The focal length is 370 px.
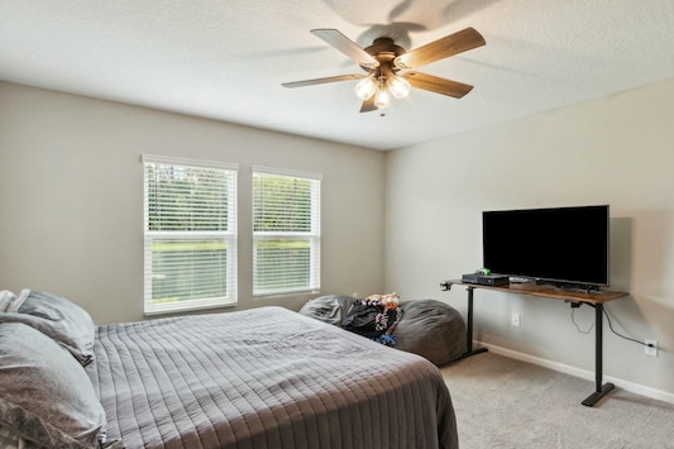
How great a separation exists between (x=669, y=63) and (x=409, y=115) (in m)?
1.98

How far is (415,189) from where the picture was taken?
4867mm

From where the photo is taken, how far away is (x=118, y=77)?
2.93m

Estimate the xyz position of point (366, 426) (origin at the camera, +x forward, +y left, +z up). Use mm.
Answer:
(1503, -123, -832)

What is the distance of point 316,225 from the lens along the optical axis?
4.75 m

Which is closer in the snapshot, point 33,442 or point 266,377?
point 33,442

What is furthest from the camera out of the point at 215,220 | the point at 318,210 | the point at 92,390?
the point at 318,210

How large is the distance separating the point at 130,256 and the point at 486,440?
329 centimetres

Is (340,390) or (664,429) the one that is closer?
(340,390)

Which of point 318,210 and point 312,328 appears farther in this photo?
point 318,210

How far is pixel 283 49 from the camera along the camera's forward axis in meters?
2.43

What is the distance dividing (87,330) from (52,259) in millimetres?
1421

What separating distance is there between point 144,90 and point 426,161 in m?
3.14

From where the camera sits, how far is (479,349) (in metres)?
3.91

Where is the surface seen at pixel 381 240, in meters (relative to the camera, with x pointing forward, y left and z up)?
(5.31, -0.65, -0.24)

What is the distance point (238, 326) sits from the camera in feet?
8.56

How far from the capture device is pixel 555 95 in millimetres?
3123

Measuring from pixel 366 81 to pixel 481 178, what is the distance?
2.37 metres

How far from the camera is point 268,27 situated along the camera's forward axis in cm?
217

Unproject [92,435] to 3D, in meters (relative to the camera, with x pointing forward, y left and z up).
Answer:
(1.16, 0.75, -0.65)

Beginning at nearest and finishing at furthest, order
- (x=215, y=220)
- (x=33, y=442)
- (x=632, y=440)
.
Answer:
(x=33, y=442), (x=632, y=440), (x=215, y=220)

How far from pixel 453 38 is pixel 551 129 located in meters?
2.25

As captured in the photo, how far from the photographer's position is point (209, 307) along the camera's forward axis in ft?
12.8
